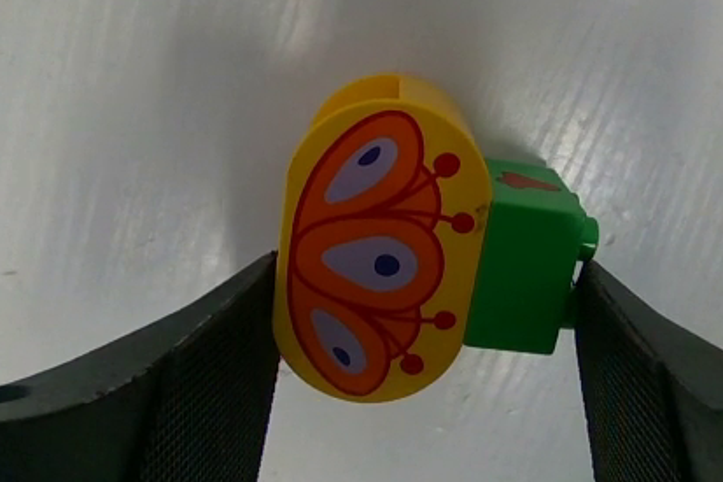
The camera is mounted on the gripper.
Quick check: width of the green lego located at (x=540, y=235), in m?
0.019 m
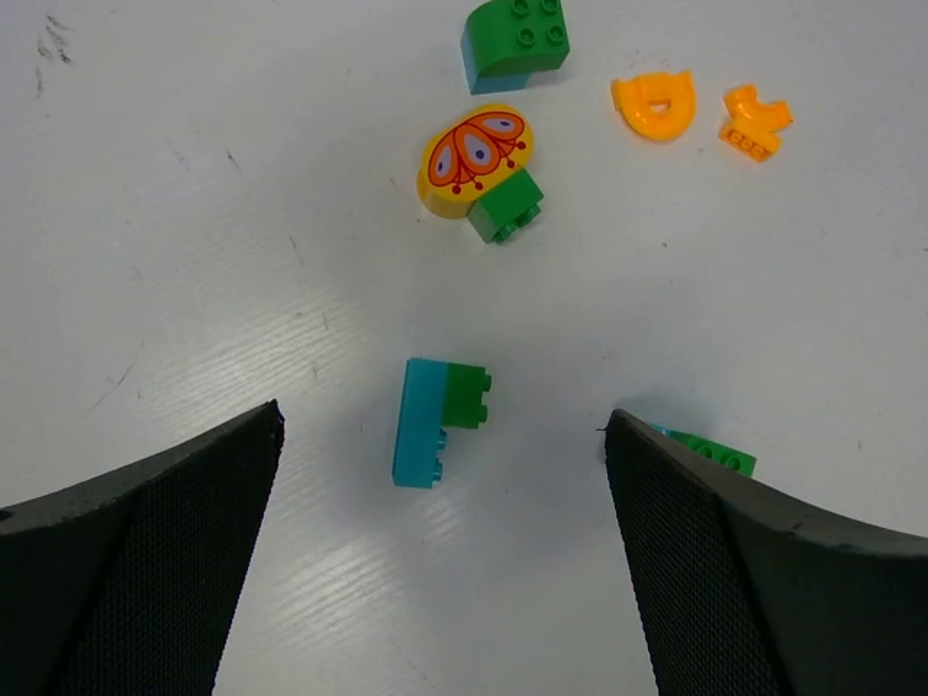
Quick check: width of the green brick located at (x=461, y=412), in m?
0.018 m
